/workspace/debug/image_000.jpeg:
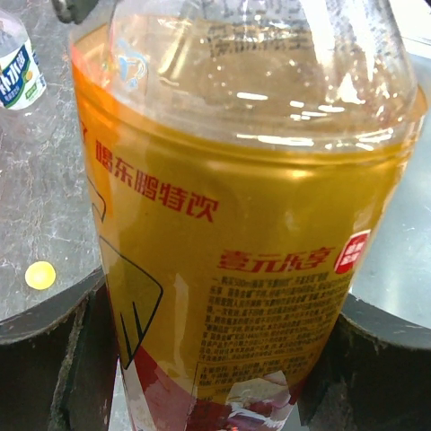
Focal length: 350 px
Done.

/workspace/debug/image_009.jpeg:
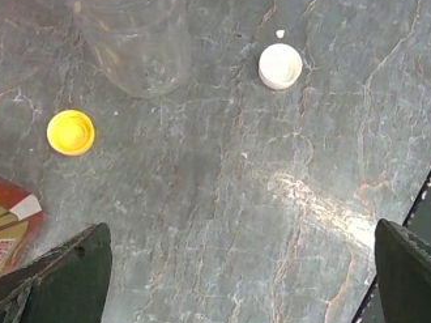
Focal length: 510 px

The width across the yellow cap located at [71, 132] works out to 3.2 cm.
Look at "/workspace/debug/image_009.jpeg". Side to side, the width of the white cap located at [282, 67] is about 3.3 cm.
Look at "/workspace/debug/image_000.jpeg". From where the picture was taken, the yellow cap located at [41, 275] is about 40.0 cm away.
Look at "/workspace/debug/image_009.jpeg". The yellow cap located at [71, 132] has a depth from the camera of 35.1 cm.
